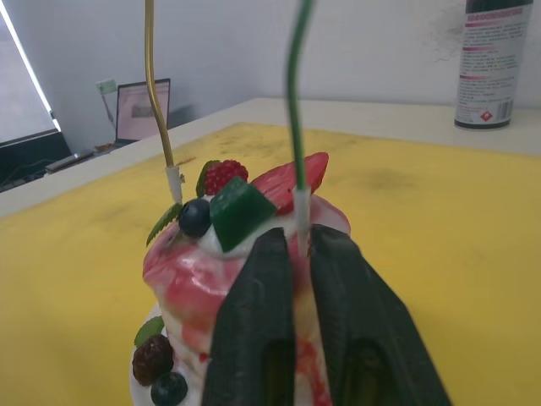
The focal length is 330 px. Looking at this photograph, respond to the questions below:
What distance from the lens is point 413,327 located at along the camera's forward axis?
0.063 m

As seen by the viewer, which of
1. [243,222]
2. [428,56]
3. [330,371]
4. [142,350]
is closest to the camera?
[330,371]

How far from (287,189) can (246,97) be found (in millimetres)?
831

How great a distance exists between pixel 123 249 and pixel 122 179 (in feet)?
0.614

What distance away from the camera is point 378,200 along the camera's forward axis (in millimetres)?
275

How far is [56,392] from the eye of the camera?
0.526ft

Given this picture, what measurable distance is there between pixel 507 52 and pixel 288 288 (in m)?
0.446

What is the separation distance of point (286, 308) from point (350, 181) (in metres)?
0.263

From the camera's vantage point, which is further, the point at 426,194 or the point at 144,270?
the point at 426,194

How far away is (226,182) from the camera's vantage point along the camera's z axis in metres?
0.134

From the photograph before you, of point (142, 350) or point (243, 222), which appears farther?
point (142, 350)

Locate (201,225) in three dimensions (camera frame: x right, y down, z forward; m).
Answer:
(-0.024, 0.009, 0.120)

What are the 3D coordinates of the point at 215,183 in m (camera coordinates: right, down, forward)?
(-0.021, -0.007, 0.134)

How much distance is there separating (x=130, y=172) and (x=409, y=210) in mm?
357

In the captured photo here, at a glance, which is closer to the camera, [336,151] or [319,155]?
[319,155]

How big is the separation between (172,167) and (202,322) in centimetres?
6.7

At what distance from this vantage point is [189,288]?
112mm

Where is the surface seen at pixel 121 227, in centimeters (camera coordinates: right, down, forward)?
(-13.7, 2.5, 30.9)

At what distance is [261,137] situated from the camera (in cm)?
49.0

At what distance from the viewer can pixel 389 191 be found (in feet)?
0.935

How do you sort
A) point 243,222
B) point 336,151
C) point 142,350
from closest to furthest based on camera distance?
point 243,222 < point 142,350 < point 336,151

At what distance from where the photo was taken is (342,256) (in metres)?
0.076

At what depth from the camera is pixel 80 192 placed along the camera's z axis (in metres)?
0.417
